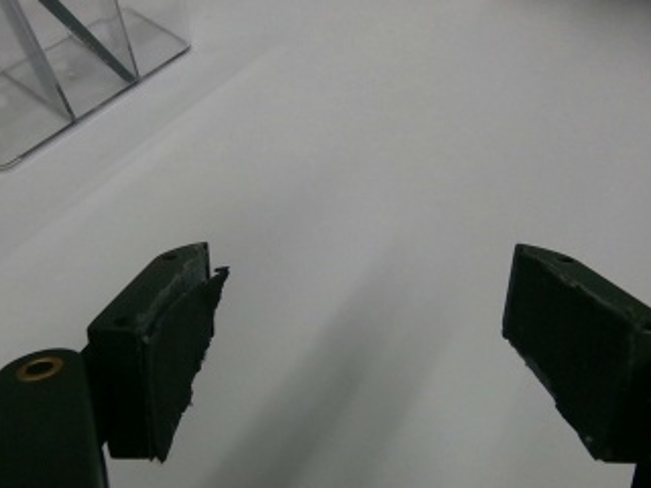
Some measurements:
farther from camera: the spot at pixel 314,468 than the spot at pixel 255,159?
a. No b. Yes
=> a
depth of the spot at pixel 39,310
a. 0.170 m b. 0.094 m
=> a
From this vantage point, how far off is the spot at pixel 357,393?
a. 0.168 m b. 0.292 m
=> a
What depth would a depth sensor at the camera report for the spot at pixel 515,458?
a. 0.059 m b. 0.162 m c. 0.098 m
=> b
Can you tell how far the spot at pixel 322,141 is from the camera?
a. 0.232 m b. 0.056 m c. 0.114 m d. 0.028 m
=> a
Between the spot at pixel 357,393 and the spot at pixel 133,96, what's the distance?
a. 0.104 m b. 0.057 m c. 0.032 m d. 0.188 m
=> d
